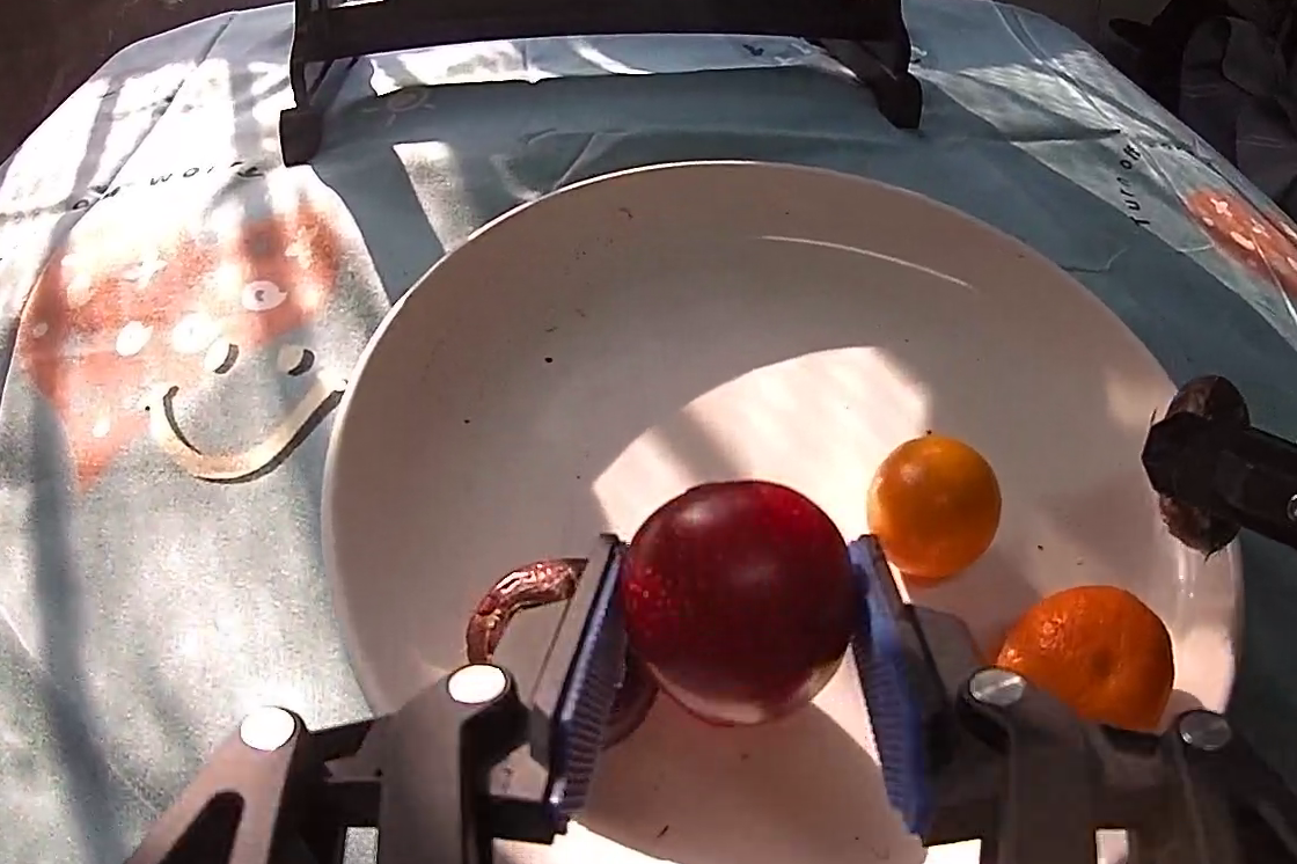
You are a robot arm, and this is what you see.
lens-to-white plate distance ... 237 mm
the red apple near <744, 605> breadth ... 35 mm
